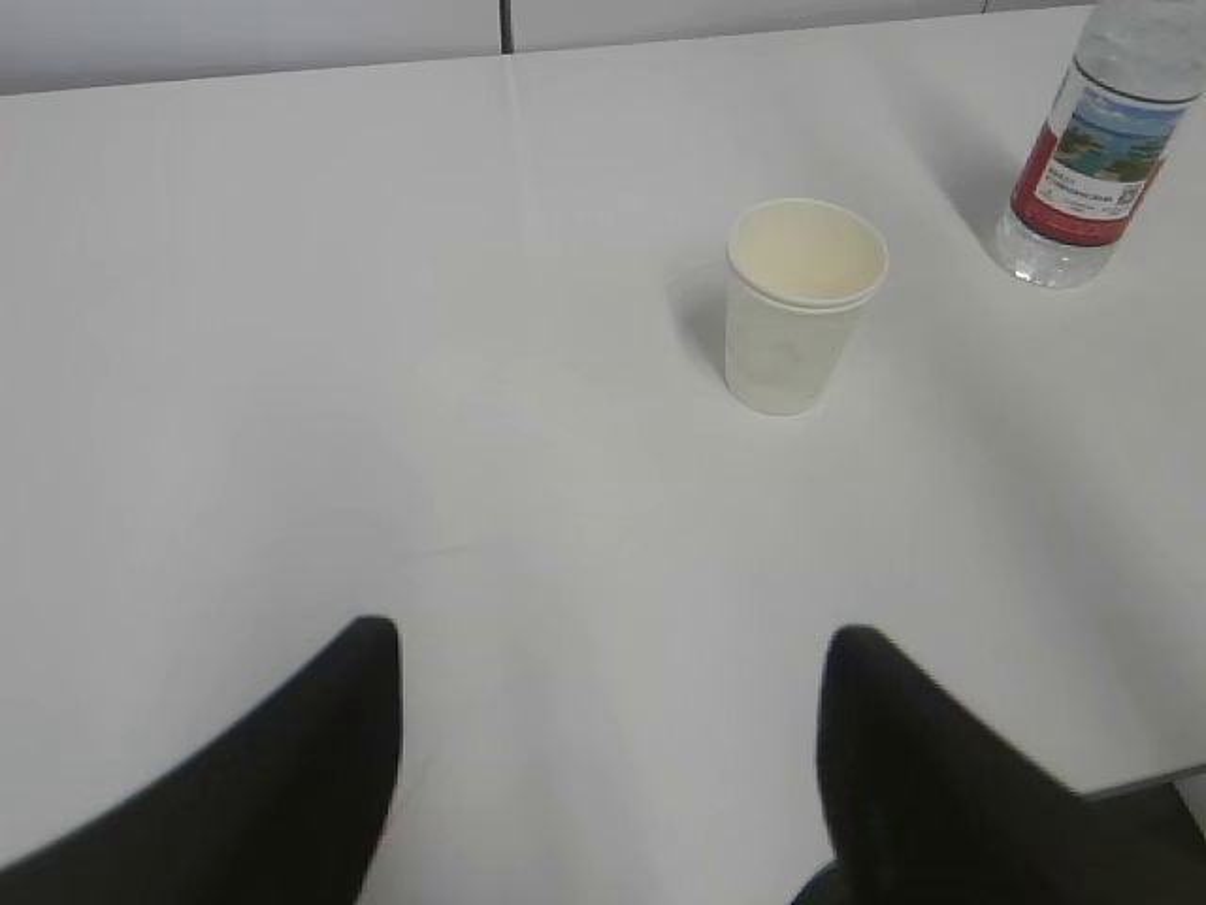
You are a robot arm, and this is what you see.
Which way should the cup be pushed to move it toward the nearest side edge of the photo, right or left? right
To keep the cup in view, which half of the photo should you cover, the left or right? left
